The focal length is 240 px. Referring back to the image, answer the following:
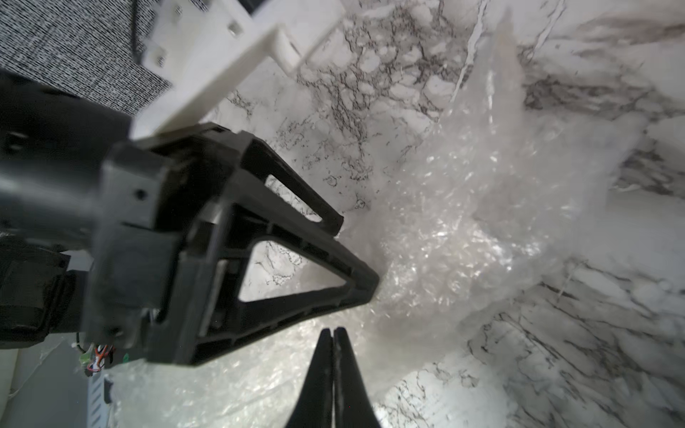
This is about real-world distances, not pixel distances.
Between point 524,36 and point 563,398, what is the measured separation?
23.6cm

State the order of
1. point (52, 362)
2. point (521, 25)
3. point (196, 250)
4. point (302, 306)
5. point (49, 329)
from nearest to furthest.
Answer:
point (196, 250), point (302, 306), point (521, 25), point (49, 329), point (52, 362)

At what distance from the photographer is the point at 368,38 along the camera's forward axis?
286 mm

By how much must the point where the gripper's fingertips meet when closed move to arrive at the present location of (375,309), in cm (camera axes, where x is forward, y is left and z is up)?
(3.1, -2.1, 0.1)

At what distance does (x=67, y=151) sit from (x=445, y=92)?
241mm

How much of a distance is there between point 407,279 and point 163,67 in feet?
0.444

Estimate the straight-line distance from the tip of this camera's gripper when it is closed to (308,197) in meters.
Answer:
0.087

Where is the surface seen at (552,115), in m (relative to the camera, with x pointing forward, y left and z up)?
(0.166, -0.151, 0.060)

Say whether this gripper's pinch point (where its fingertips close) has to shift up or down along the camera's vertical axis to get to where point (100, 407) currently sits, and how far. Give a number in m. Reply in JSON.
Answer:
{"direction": "down", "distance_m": 0.169}

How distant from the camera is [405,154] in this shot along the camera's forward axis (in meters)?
0.209

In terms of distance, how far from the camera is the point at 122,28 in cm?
38.5

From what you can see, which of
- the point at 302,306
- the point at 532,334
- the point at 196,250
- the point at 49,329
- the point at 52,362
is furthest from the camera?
the point at 52,362

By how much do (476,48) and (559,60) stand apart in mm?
61

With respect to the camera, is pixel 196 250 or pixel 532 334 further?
pixel 532 334

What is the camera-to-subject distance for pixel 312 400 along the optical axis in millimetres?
62

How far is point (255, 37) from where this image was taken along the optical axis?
0.083m

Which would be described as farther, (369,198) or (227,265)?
(369,198)

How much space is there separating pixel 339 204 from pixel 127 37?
0.465m

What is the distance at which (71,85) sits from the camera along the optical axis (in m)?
0.400

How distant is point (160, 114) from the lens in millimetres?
80

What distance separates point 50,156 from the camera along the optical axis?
0.254ft

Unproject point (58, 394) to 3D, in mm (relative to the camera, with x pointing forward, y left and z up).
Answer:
(341, 392, -248)

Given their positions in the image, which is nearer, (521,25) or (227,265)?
(227,265)

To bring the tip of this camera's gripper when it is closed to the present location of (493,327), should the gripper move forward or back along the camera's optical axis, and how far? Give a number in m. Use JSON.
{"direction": "forward", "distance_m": 0.046}

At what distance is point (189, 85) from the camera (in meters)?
0.082

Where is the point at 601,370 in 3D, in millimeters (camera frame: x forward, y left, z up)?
(117, -131, -74)
